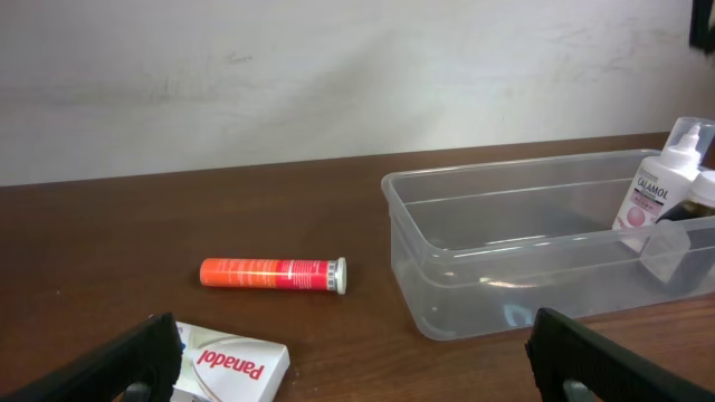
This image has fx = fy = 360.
**Question:** Work out how much the end effector should move sideways and vertically to point at the box @ (235, 366). Reply in plain English.
**Answer:** Correction is 0.085 metres left and 0.139 metres down.

**Question:** Left of the end effector or right of it, where's the white cap @ (678, 156)? Reply in plain English.
**Answer:** Hmm, right.

**Question:** How far past the fingertips, in the pointing direction, is the white cap @ (678, 156)? Reply in plain English.
**Answer:** Approx. 0.257 metres.

**Question:** Determine the axial distance between the fingertips and the box @ (235, 366). Reply in plain English.
**Answer:** The box @ (235, 366) is 0.103 metres ahead.

